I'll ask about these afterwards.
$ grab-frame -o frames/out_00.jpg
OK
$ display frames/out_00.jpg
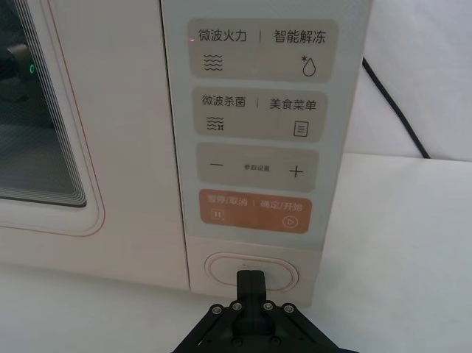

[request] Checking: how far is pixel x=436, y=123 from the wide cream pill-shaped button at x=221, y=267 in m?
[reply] About 0.365 m
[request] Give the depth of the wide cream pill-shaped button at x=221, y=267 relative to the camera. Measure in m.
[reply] About 0.177 m
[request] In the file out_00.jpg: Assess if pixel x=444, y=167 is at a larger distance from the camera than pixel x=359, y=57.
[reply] Yes
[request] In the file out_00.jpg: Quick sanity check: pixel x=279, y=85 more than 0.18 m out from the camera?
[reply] No
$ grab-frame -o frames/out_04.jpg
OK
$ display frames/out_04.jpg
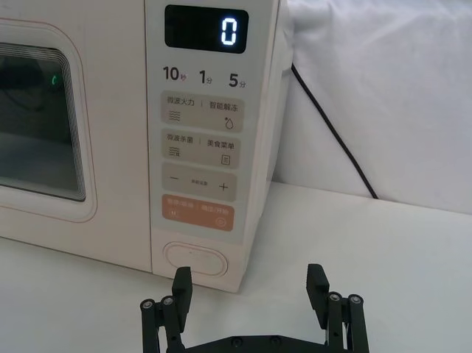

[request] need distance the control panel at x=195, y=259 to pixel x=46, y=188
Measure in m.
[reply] About 0.148 m
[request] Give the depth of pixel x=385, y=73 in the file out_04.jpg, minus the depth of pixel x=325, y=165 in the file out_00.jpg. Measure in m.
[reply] 0.272 m
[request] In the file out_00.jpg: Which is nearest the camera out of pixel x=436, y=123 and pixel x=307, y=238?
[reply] Pixel x=307, y=238
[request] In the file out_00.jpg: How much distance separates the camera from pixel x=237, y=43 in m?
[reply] About 0.114 m
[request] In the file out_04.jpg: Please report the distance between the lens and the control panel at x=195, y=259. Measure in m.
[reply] About 0.244 m
